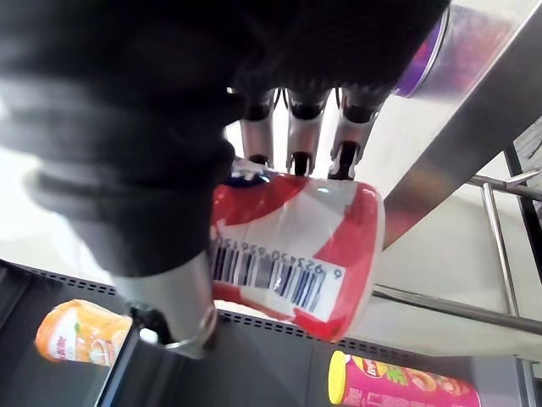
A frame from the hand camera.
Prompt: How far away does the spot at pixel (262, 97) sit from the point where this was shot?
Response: 11.4 cm

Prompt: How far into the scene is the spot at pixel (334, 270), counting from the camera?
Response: 8.8 cm

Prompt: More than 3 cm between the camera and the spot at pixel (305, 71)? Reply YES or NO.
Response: YES

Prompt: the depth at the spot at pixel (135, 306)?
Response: 7.2 cm

